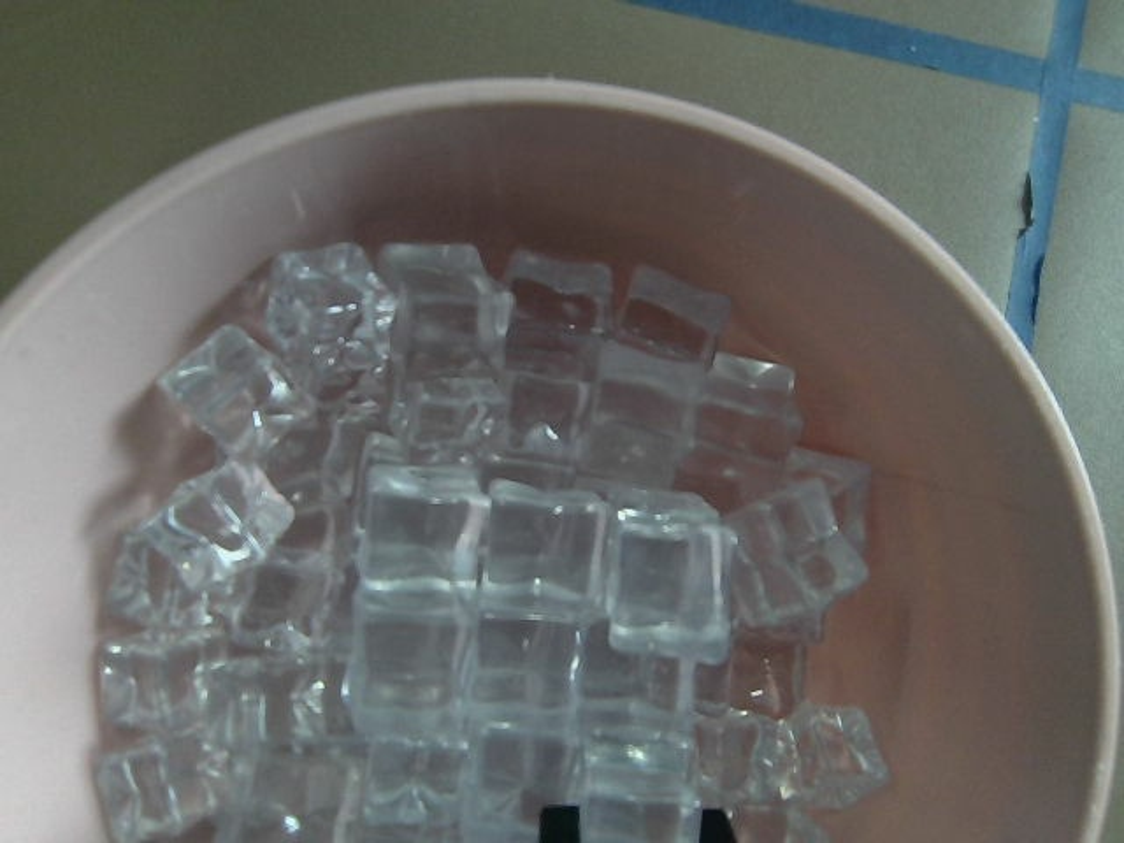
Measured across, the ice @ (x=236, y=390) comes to 2 centimeters.
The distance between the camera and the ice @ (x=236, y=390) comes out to 16 centimeters.
